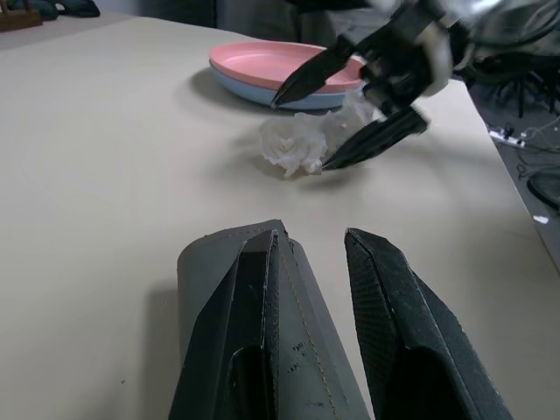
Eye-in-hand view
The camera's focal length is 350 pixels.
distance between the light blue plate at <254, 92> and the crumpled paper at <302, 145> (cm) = 12
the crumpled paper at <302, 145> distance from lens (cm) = 27
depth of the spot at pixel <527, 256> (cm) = 23
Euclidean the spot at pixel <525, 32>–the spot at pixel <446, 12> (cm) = 8
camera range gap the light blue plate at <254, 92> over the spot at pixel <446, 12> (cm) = 13
